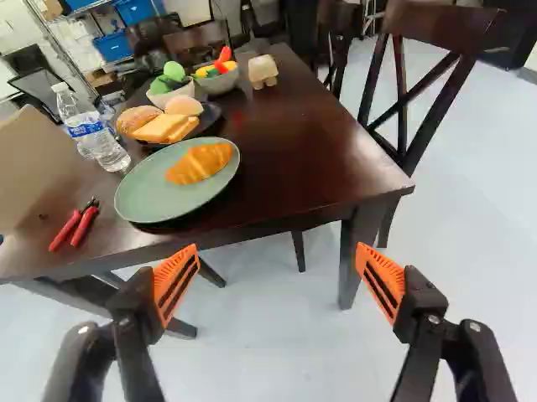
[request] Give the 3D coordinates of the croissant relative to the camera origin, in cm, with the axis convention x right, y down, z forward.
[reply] (-13.6, -8.2, 36.5)
